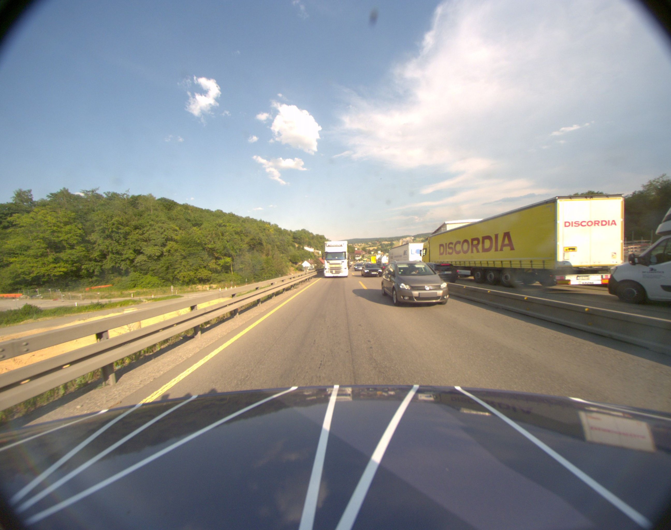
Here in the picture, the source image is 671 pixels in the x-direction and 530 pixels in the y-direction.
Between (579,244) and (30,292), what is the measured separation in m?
113

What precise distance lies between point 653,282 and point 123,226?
105 metres

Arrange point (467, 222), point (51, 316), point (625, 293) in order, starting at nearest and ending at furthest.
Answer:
1. point (625, 293)
2. point (467, 222)
3. point (51, 316)

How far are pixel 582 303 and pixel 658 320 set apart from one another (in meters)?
2.65

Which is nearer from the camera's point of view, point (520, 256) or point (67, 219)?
point (520, 256)

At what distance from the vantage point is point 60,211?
70.8 m

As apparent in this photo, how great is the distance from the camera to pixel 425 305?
8.82 metres

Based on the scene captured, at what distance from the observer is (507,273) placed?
487 inches

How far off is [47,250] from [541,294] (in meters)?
103

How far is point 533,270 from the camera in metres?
10.7

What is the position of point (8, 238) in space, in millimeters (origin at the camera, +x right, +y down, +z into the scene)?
(-104764, -9181, 75311)

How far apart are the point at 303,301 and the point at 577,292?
42.5 ft

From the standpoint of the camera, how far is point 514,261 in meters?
11.8

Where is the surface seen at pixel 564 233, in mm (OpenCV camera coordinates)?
(9175, -1382, 9476)

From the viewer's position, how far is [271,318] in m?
7.48

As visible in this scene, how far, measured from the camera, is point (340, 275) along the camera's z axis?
24.2m

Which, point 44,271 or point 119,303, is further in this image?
point 44,271

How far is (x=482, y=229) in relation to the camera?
1439 cm

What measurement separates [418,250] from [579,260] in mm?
20668

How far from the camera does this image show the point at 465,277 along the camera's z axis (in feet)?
56.5

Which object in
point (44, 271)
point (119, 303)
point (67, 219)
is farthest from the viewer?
point (67, 219)

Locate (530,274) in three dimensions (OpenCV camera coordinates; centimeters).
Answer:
(929, 32, 1130)
